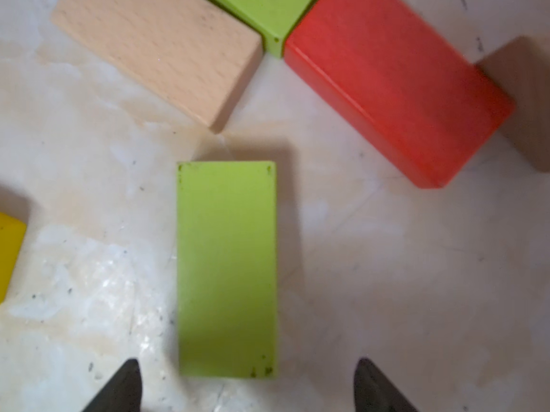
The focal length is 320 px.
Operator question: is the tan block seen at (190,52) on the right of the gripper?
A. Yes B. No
B
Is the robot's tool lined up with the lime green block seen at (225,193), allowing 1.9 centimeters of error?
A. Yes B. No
B
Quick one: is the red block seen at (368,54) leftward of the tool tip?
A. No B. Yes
A
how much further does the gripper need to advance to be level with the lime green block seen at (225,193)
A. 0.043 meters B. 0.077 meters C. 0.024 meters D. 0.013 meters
C
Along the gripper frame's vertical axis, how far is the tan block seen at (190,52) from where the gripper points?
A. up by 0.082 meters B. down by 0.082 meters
A
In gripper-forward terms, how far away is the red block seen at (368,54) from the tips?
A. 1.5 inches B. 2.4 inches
A
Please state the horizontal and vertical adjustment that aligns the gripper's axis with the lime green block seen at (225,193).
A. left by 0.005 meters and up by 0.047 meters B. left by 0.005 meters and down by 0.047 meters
A
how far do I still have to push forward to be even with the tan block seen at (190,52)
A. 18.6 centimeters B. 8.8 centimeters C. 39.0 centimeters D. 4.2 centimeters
D
